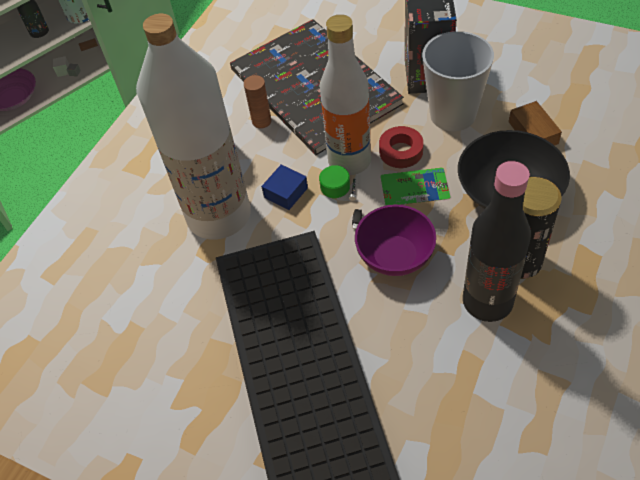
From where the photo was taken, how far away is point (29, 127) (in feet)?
6.538

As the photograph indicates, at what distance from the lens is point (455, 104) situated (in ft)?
3.263

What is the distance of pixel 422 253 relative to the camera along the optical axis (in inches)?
36.25

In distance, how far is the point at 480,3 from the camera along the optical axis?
120.0cm

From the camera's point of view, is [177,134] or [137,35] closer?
[177,134]

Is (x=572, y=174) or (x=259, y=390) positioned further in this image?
(x=572, y=174)

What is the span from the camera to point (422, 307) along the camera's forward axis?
0.889 metres

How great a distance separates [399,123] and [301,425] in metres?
0.469

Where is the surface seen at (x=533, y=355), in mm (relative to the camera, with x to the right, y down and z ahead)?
(240, 130, 842)

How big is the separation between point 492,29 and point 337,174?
0.384 m

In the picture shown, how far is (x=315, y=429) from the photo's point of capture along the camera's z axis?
2.620 feet

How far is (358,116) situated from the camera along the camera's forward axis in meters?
0.931

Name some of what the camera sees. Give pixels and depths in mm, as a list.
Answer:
- bottle [345, 100]: 903 mm
- cylinder [334, 181]: 982 mm

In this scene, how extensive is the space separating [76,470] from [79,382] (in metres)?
0.104

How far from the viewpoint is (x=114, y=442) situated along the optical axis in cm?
82.4

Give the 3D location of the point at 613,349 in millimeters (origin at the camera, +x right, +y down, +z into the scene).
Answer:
(329, 123, 838)

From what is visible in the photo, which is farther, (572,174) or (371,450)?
(572,174)

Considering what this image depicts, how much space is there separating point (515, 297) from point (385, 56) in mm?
468
